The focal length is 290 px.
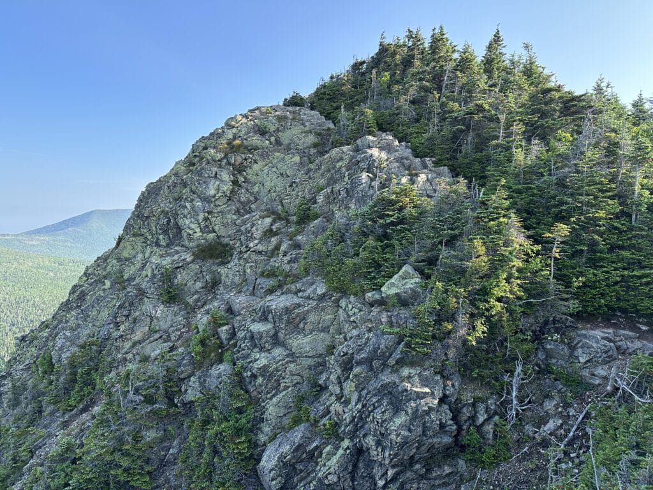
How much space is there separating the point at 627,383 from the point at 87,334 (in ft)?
148

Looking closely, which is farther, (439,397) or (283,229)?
(283,229)

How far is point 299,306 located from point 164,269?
61.8 feet

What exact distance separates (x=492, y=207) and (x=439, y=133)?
623 inches

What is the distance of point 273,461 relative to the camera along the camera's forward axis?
16.3 meters

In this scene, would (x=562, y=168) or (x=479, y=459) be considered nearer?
(x=479, y=459)

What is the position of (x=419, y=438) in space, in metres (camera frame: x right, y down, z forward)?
(4.57, 9.54, 14.43)

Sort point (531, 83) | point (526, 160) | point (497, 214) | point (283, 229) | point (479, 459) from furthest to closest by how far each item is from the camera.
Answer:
point (531, 83) > point (283, 229) > point (526, 160) > point (497, 214) > point (479, 459)

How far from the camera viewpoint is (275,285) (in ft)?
83.0

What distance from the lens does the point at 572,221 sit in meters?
20.2

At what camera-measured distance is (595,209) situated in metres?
19.9

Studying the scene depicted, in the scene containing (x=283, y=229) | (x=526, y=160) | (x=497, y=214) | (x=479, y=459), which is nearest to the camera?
(x=479, y=459)

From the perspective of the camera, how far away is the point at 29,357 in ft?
115

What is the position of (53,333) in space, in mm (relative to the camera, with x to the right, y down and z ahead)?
(-32142, 10413, 34531)

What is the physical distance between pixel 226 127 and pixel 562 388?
45571 millimetres

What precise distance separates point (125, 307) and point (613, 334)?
4103cm

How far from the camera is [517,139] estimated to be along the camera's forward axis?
91.1 ft

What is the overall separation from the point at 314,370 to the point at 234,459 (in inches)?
270

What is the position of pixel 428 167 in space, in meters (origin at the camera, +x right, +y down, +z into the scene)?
(10.33, -7.87, 29.73)

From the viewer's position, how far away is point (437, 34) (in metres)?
46.4

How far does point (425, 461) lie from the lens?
15.1m

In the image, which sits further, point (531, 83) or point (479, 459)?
point (531, 83)

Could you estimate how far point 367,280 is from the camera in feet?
68.9
